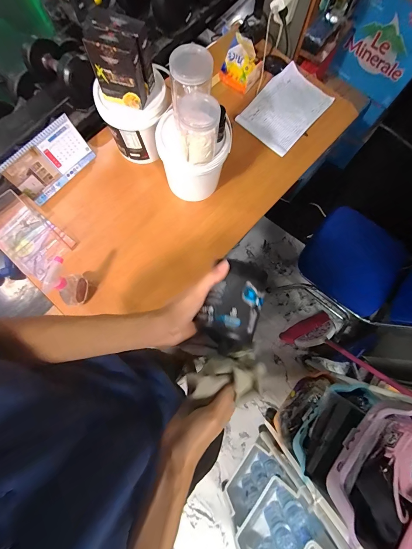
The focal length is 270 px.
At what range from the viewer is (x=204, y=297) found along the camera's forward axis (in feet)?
1.322

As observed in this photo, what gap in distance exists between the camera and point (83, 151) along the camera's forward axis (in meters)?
0.897

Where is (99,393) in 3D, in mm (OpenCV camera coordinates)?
(-159, 177, 406)

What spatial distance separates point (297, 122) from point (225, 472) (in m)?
1.726

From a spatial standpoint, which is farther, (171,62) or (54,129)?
(54,129)

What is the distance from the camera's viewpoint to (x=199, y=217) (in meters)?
0.886

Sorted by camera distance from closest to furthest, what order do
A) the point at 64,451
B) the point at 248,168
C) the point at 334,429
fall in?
the point at 64,451, the point at 248,168, the point at 334,429

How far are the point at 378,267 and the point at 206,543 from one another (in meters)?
1.632

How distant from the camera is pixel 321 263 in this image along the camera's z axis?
49.07 inches

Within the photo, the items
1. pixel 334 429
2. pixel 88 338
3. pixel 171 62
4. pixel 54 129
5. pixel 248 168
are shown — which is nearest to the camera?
pixel 88 338

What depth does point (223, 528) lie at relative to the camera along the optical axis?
4.677ft

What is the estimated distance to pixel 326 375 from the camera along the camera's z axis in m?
1.258

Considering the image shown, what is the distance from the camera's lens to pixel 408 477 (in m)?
0.715

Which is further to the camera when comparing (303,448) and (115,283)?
(303,448)

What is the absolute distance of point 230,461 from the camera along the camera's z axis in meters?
1.500

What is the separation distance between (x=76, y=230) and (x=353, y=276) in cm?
114.8

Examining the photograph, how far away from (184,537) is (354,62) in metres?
2.555

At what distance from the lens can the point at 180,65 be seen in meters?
0.599

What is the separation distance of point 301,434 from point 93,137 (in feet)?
4.510

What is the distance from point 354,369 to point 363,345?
154 millimetres

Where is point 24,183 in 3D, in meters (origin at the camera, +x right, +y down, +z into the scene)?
(-0.548, -0.277, 0.823)

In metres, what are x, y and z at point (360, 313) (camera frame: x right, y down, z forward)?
(0.691, 0.176, 1.215)

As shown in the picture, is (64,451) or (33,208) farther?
(33,208)
